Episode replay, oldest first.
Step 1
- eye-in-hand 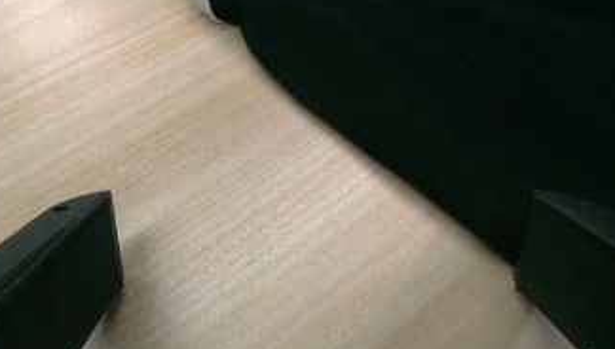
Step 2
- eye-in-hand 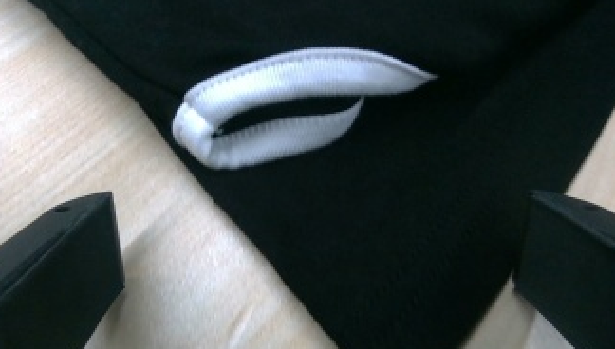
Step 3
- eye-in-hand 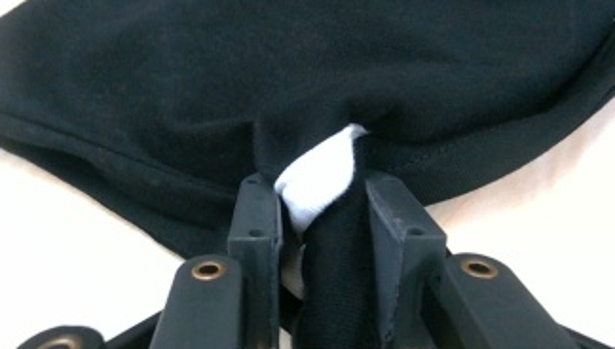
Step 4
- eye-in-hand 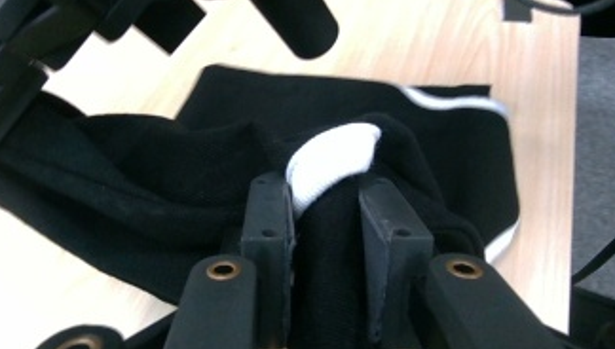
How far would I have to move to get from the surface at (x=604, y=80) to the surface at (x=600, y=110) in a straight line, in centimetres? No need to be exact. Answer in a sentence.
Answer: The real-world distance between the surface at (x=604, y=80) and the surface at (x=600, y=110) is approximately 11 centimeters.
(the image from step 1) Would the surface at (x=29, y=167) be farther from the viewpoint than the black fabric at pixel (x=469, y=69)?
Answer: no
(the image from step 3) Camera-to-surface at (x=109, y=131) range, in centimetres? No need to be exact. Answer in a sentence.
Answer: The surface at (x=109, y=131) is at a depth of 13 centimeters.
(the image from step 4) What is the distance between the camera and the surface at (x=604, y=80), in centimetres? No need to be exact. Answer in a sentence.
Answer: Seen from the camera, the surface at (x=604, y=80) lies at a depth of 112 centimeters.
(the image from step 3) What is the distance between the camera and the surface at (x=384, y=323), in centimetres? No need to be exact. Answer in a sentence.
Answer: The surface at (x=384, y=323) is at a depth of 9 centimeters.
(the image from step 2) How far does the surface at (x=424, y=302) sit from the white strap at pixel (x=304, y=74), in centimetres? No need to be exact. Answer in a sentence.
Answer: The actual distance between the white strap at pixel (x=304, y=74) and the surface at (x=424, y=302) is close to 6 centimeters.
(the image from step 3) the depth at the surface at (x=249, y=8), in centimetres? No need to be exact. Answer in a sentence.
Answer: The distance between the lens and the surface at (x=249, y=8) is 17 centimeters.
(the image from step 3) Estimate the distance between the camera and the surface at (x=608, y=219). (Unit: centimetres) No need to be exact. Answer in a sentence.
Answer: Measured from the camera, the surface at (x=608, y=219) is 14 centimeters away.
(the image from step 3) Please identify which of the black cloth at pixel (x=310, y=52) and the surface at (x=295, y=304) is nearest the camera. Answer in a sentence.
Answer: The nearer to the camera, of the black cloth at pixel (x=310, y=52) and the surface at (x=295, y=304), is the surface at (x=295, y=304).
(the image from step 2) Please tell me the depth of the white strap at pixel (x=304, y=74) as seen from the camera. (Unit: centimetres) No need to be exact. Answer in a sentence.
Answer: The white strap at pixel (x=304, y=74) lies at roughly 10 centimeters from the camera.
